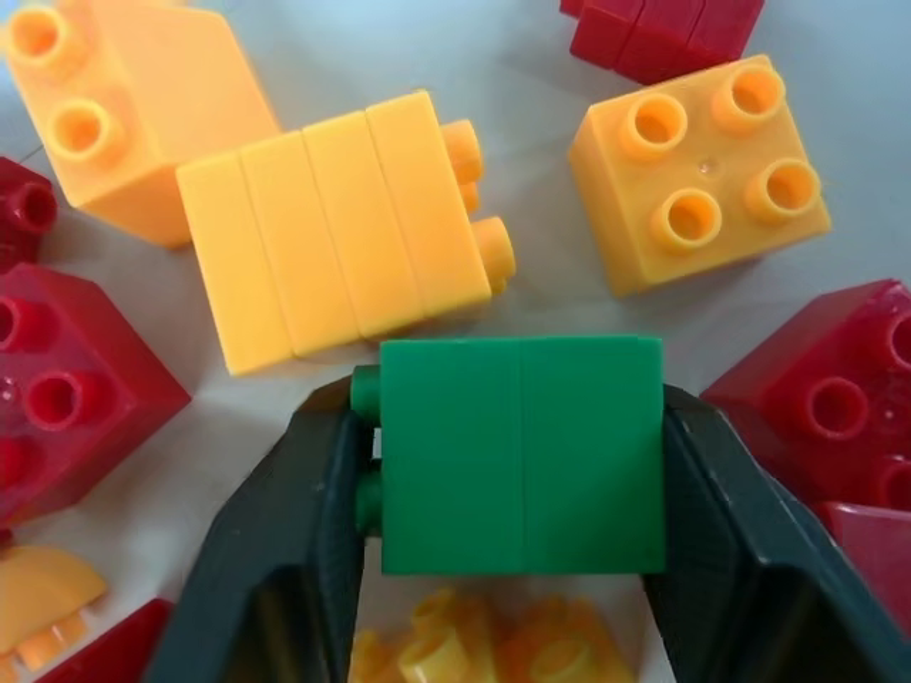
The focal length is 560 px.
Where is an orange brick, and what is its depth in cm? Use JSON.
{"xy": [698, 178], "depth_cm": 8.6}
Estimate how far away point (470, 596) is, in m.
0.091
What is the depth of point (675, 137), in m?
0.083
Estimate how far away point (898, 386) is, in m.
0.082
